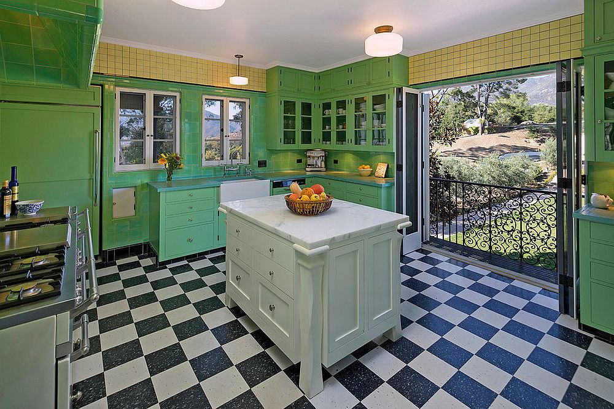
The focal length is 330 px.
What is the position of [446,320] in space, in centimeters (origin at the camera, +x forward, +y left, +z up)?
(260, -110, -92)

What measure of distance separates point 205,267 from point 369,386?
240 centimetres

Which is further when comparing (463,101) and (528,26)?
(463,101)

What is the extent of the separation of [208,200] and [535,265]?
153 inches

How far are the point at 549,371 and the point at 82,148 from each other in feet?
14.0

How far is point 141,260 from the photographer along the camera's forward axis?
3.90 metres

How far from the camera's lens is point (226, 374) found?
197cm

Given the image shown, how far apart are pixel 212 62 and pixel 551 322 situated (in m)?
4.69

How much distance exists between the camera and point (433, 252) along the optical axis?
424 centimetres

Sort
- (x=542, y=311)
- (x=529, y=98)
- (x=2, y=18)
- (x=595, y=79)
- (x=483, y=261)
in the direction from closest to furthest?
(x=2, y=18) → (x=595, y=79) → (x=542, y=311) → (x=483, y=261) → (x=529, y=98)

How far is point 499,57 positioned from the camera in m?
3.34

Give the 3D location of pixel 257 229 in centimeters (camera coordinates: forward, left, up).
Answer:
(222, 33, -17)

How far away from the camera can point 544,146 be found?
4.65 metres

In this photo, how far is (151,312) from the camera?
8.85 ft

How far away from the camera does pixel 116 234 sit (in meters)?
3.93

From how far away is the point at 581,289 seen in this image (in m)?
2.38

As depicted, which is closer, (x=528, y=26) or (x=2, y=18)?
(x=2, y=18)

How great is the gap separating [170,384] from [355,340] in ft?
3.65

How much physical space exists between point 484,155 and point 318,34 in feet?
11.0

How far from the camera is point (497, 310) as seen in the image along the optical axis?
276 cm

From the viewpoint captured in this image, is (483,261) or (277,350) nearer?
(277,350)

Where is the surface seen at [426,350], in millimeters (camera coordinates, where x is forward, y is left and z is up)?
(2213, -807, -988)

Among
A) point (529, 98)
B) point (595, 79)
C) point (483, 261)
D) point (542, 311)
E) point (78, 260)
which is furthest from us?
point (529, 98)
